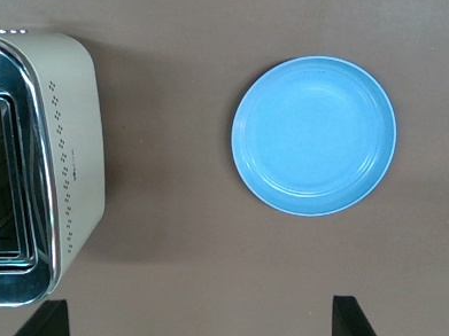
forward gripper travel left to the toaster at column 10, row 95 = 20.0 centimeters
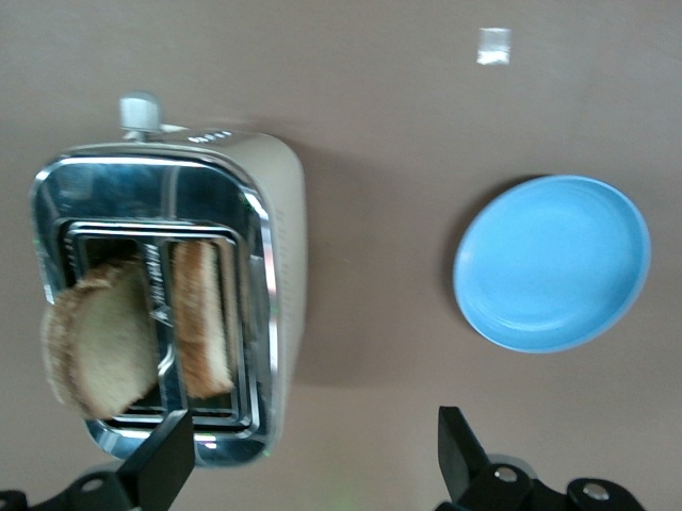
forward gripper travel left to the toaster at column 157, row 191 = 8.5 centimeters
